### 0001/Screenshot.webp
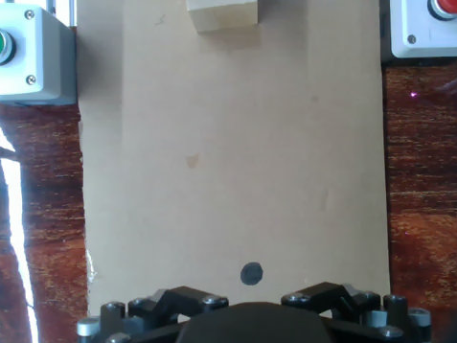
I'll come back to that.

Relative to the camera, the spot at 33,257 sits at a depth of 43 cm.
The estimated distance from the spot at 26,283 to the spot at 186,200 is 17 cm.
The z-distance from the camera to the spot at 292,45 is 41 cm.
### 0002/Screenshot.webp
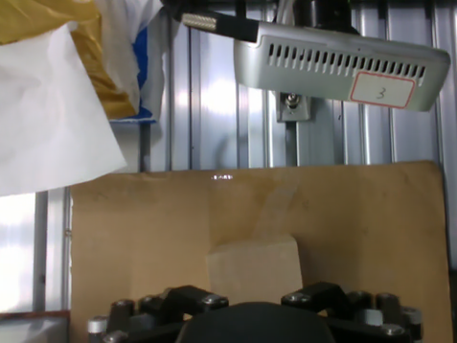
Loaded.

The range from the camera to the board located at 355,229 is 33 cm.
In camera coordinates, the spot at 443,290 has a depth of 32 cm.
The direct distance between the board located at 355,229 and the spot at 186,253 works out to 13 cm.
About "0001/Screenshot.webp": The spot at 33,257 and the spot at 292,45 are 32 cm apart.
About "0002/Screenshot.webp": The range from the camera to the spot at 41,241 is 35 cm.
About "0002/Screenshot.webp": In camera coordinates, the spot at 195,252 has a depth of 34 cm.
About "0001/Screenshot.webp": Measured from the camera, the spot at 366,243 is 41 cm away.
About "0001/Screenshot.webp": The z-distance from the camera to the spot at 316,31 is 41 cm.
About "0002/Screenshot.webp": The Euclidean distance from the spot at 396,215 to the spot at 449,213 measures 5 cm.
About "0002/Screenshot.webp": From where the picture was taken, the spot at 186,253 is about 34 cm away.
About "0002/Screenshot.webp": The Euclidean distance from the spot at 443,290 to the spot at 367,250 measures 6 cm.
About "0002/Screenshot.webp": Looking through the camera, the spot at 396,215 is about 33 cm away.
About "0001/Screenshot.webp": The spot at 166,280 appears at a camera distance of 42 cm.
